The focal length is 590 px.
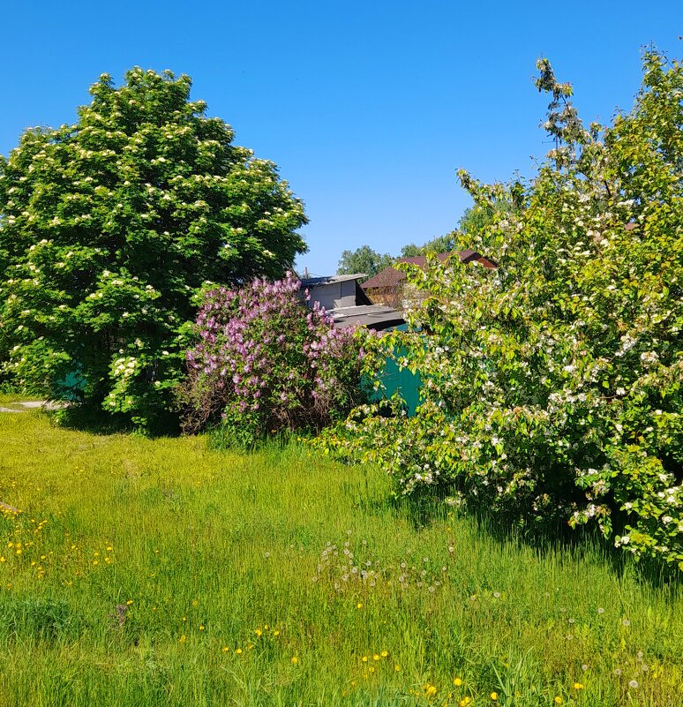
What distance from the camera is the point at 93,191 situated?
13.1 meters

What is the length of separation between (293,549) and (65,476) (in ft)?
17.5

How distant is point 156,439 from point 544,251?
9132 millimetres

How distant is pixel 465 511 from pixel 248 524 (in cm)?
245

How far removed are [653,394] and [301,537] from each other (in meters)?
3.72

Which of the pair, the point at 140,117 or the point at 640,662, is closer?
the point at 640,662

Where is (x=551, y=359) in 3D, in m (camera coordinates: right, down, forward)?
(1.83, 0.05, 5.14)

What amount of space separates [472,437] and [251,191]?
10.5 m

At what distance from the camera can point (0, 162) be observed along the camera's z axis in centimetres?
1606

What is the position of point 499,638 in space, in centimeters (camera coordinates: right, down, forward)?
(109, 197, 406)

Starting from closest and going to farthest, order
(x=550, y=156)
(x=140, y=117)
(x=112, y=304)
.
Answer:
(x=550, y=156), (x=112, y=304), (x=140, y=117)

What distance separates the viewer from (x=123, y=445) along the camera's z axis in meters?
12.0

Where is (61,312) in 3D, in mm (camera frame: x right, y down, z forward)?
(-6016, -891, 12633)

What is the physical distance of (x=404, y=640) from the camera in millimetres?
4090

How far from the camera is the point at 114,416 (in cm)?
1467

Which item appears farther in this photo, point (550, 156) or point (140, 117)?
point (140, 117)

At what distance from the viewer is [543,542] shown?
5.92 meters

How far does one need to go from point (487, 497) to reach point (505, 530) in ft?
1.23

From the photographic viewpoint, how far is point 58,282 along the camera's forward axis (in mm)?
13281

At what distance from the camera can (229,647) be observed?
161 inches

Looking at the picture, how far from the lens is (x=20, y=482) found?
8945 mm

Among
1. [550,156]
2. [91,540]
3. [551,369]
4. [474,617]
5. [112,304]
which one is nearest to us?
[474,617]

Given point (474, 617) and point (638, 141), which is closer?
point (474, 617)
